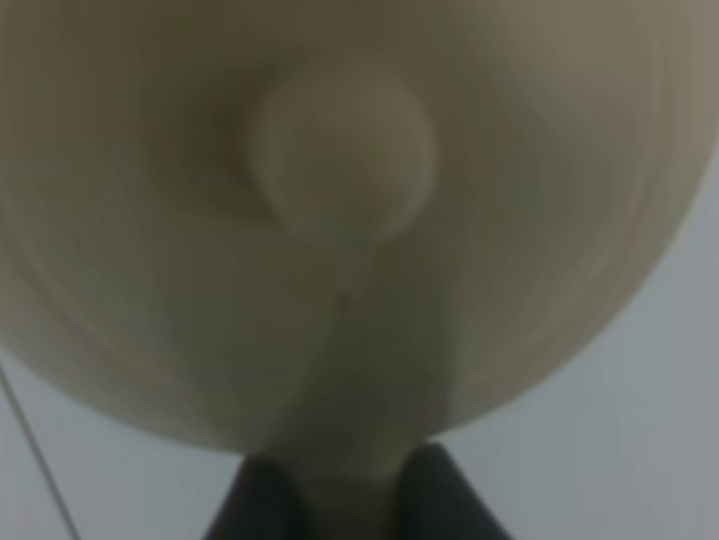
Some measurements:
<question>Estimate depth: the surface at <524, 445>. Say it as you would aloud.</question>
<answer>Forty-five centimetres.</answer>
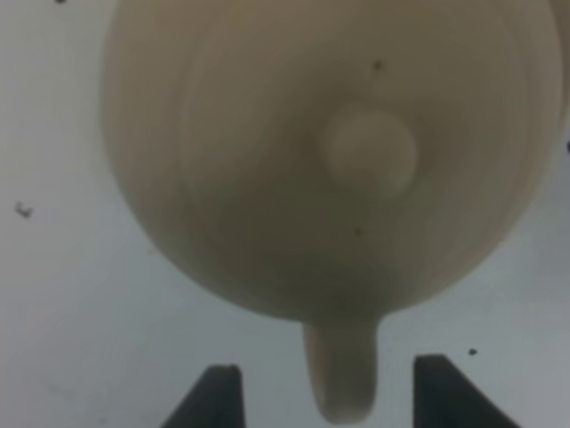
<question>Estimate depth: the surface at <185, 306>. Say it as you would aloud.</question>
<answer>Nineteen centimetres.</answer>
